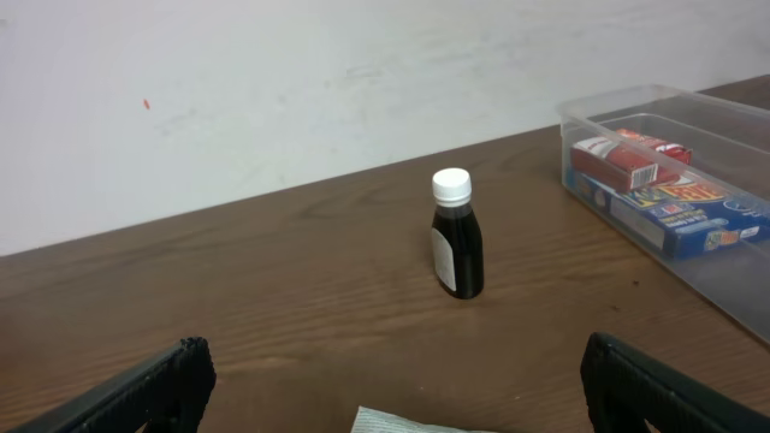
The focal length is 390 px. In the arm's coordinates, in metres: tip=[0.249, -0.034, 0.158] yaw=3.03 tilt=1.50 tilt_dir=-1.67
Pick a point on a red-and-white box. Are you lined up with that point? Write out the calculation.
Red-and-white box: at (626, 156)
Going straight down, the gripper lands: below the image
Error right in the image: about 0.200 m
Error up in the image: about 0.261 m
Image right, in the arm's axes = (cos(yaw), sin(yaw)) = (cos(3.03), sin(3.03)) = (-0.994, 0.111)
Image up, in the arm's axes = (-sin(yaw), cos(yaw)) = (-0.111, -0.994)
Move = error right * image right + error up * image up = 0.200 * (-0.994, 0.111) + 0.261 * (-0.111, -0.994) = (-0.228, -0.237) m
Target = tip + move = (0.249, -0.034) + (-0.228, -0.237) = (0.021, -0.271) m
Distance to move = sqrt((-0.228)^2 + (-0.237)^2) = 0.329 m
Lined up (within 0.02 m)? 0.329 >= 0.02, so no
